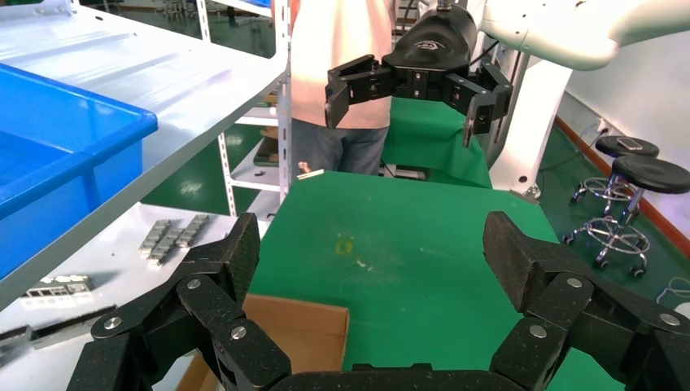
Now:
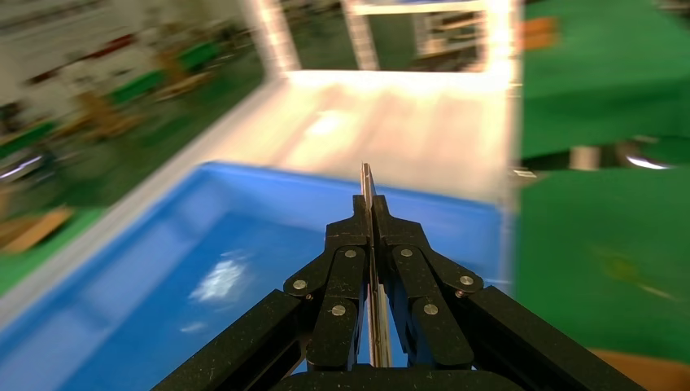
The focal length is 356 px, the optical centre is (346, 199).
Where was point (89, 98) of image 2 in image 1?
out of view
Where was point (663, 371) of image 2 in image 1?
[326, 313]
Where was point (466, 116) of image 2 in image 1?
[226, 84]
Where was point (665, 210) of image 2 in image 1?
[396, 209]
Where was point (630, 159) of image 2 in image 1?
hidden
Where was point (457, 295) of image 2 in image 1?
on the gripper
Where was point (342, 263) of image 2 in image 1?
on the gripper
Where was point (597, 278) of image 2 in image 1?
[325, 252]
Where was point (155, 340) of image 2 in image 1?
out of view
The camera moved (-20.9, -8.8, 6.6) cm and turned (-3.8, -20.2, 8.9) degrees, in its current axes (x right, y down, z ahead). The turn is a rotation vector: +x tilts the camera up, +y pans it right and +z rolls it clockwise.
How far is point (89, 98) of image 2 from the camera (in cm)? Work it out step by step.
Match in image 1: out of view, so can't triangulate
Estimated depth ~ 325.4 cm
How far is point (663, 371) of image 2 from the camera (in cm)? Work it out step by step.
Match in image 1: (326, 313)
Lens distortion: small
Without the rotation = (326, 313) rotated by (3.8, 20.2, -8.9) degrees = (471, 284)
Disparity in x = 471 - 663 = -192 px
Pixels from centre = 471 - 346 = 125 px
Depth = (focal length * move right - pixels from centre * move ahead) / disparity = (356 * (-20.9) - 125 * 6.6) / (-192) = (-7440.4 - 825) / (-192) = -8265.4 / (-192) = 43.0 cm
